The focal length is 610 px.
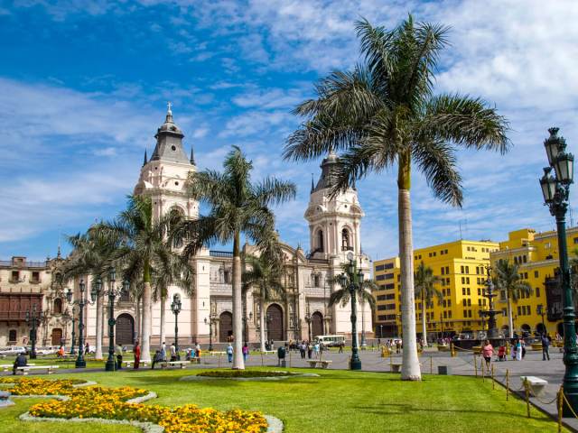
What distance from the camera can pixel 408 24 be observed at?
20.0 m

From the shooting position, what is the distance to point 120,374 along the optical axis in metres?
26.5

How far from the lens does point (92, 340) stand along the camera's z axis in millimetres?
62719

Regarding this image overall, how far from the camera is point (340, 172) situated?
19672 millimetres

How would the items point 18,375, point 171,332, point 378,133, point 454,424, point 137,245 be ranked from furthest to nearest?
point 171,332, point 137,245, point 18,375, point 378,133, point 454,424

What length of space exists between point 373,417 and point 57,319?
2430 inches

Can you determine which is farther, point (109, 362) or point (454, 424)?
point (109, 362)

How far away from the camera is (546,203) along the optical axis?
12.9 meters

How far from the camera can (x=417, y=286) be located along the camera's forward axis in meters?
65.9

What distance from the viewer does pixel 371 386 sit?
1770 centimetres

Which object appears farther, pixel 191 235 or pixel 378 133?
pixel 191 235

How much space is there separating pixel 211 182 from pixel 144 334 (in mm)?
13905

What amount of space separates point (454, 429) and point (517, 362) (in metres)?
23.2

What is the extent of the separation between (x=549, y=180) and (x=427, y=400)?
18.6 ft

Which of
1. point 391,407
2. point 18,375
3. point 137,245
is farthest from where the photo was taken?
point 137,245

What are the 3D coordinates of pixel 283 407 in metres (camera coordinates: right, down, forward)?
(-0.13, 4.23, 13.55)

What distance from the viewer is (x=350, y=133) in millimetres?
20484

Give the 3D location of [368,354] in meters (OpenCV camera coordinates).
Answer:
(6.45, 11.12, 49.41)

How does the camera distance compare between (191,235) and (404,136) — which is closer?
(404,136)

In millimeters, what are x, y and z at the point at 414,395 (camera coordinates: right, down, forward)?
(3139, 4467, 15250)

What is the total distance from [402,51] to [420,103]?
181 centimetres

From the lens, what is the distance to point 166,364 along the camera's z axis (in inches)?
1276

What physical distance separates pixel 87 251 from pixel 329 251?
140ft
